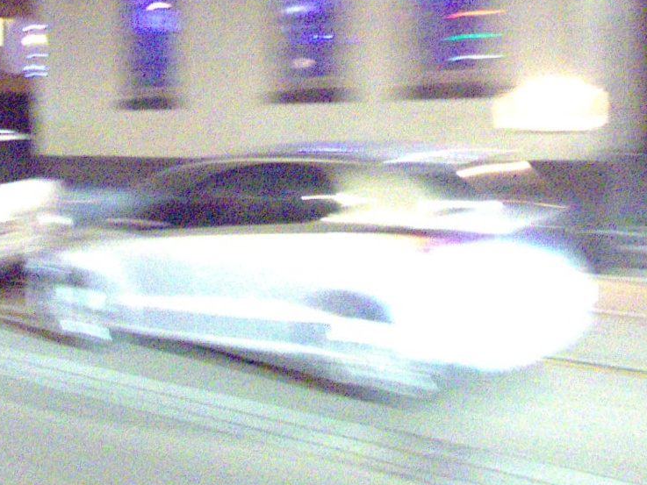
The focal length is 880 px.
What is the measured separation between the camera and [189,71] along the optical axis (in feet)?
37.5

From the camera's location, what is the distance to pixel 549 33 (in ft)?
29.1

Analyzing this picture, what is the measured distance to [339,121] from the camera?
33.7ft

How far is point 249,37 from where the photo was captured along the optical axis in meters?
10.8

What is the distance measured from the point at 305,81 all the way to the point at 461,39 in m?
2.00

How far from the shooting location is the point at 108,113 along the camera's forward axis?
486 inches

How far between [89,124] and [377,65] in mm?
4876

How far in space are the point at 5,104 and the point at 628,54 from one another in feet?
55.2

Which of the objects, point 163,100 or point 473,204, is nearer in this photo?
point 473,204

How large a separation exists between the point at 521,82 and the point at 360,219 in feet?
13.3

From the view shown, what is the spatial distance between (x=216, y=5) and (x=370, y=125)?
8.91 feet

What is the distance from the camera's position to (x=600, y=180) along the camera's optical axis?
8.71m

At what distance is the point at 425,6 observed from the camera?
9625mm

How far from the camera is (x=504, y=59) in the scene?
9.14m

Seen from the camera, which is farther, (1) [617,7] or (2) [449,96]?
(2) [449,96]

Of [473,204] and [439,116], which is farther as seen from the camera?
[439,116]

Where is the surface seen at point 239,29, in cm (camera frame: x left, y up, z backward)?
(107, 263, -1093)

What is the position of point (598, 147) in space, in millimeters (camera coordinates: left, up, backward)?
(-2571, 896, -8689)

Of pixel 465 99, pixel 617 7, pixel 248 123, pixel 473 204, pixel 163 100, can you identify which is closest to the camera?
pixel 473 204

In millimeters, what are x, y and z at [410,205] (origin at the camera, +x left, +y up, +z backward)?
(-468, 202, -4961)

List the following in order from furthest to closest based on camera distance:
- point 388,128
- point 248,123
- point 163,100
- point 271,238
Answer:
point 163,100
point 248,123
point 388,128
point 271,238

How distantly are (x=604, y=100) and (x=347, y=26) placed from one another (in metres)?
2.95

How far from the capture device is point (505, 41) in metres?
9.11
